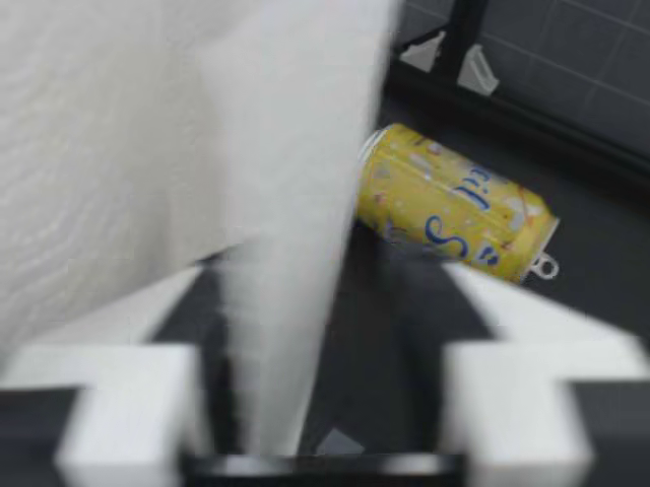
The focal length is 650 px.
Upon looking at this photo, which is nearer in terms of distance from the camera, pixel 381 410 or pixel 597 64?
pixel 381 410

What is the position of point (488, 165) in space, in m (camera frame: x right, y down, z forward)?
(0.126, -0.066, 0.492)

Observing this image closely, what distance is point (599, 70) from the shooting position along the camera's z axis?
0.491 meters

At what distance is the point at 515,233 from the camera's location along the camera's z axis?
14.45 inches

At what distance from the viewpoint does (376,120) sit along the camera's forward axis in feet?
1.694

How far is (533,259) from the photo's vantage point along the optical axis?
36.8cm

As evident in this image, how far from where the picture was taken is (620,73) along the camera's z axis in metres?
0.483

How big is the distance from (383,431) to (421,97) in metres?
0.309

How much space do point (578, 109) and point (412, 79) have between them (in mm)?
135

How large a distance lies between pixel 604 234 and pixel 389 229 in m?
0.165

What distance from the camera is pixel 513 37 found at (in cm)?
51.8

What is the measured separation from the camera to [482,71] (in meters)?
0.542

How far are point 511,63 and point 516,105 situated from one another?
3.5 centimetres

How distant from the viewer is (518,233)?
0.367m

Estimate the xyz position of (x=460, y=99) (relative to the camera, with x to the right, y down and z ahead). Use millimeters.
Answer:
(113, -125, 528)

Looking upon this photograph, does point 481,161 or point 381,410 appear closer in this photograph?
point 381,410

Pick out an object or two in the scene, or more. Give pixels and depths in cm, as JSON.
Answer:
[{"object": "grey wall", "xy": [569, 60], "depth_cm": 50.1}]
